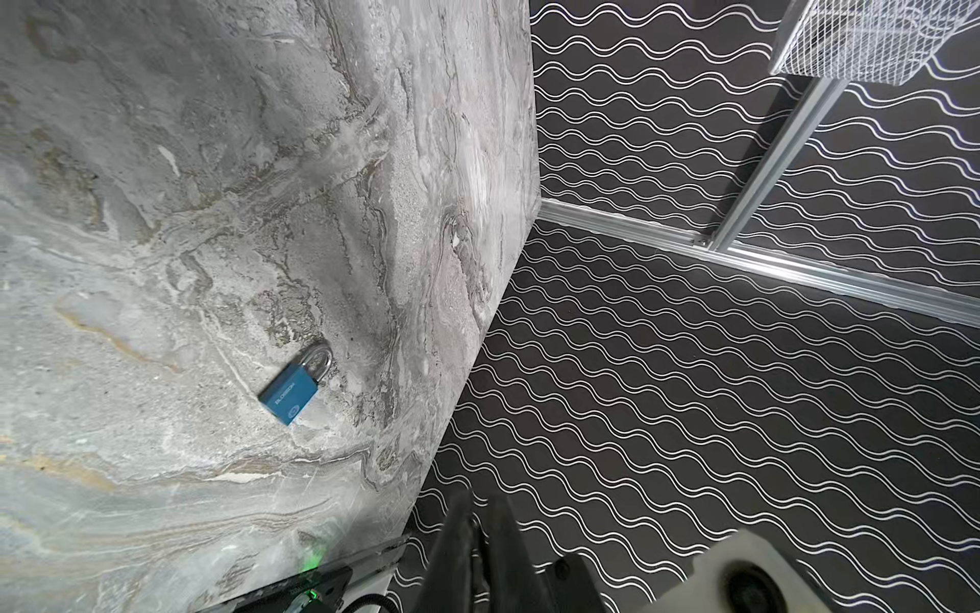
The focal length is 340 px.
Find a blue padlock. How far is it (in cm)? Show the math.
Position in the image: (294, 390)
Edge pixels: (286, 365), (315, 393)
Span in the image = √((315 − 286)² + (393 − 365)²) = 40 px
Physical span ≈ 3.4 cm
Depth = focal length × physical span ÷ span in the image = 340 × 3.4 ÷ 40 = 28.9 cm
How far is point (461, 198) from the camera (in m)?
0.462
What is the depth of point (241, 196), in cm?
20.8
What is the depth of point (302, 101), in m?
0.226
